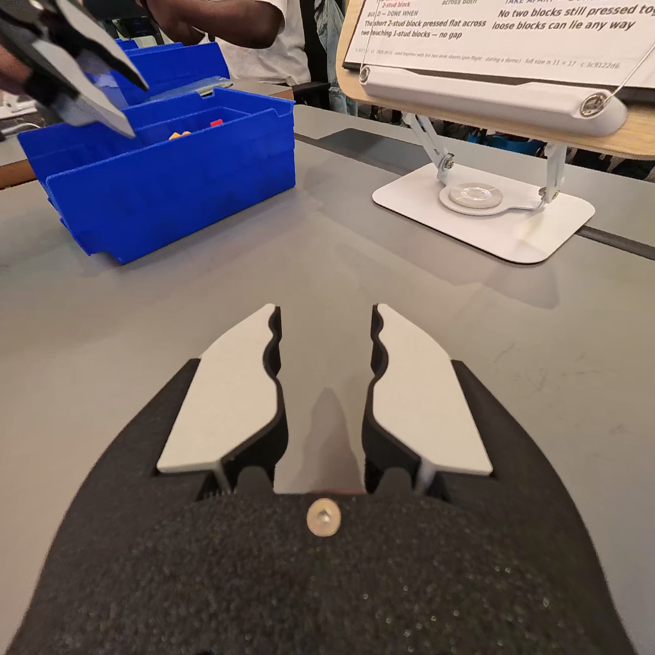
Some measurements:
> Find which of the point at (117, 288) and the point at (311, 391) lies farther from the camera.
the point at (117, 288)
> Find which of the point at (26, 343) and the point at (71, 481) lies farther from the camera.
the point at (26, 343)
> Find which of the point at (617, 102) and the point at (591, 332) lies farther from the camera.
the point at (591, 332)
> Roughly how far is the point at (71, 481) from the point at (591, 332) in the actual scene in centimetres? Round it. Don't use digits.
thirty-nine centimetres
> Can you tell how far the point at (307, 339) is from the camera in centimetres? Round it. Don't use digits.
twenty-three centimetres
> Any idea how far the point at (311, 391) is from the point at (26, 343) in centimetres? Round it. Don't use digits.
twenty-seven centimetres
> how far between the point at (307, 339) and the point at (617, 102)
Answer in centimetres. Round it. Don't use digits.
twenty-four centimetres
